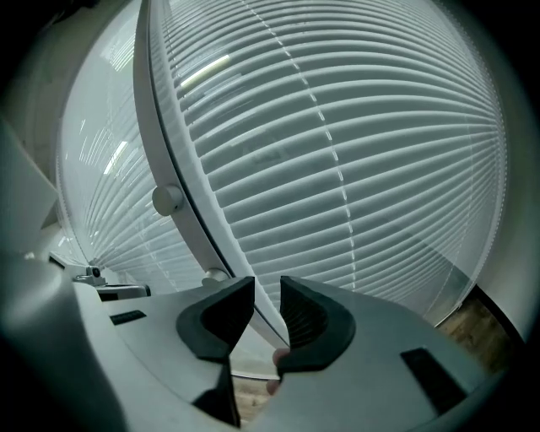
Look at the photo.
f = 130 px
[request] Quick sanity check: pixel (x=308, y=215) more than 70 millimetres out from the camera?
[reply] yes
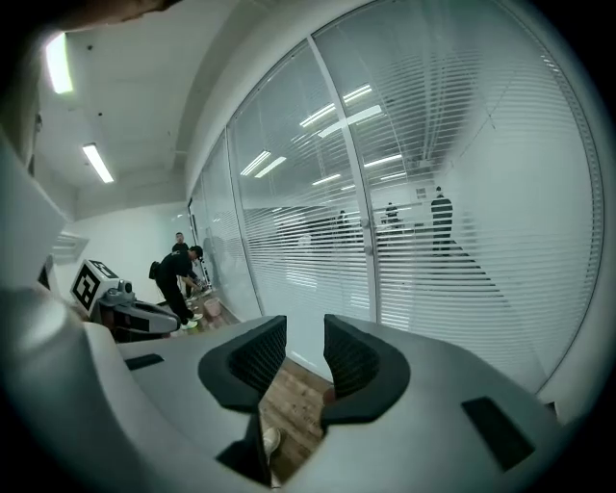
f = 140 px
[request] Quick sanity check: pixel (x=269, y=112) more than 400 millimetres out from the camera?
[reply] yes
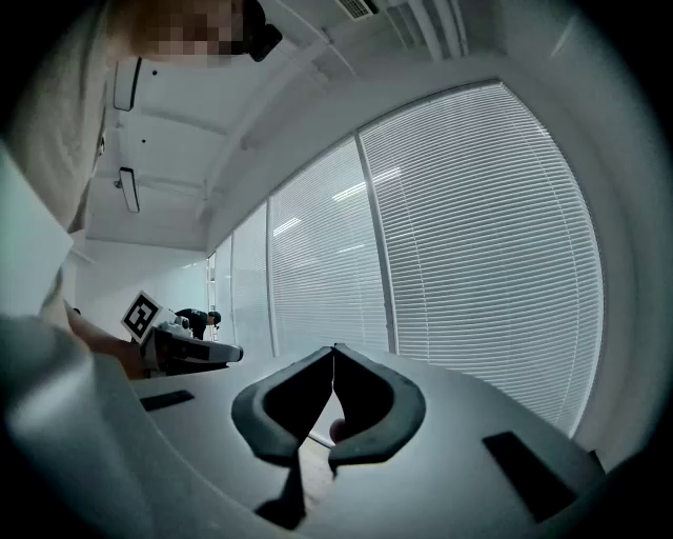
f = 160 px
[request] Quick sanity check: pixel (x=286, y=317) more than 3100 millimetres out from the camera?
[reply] no
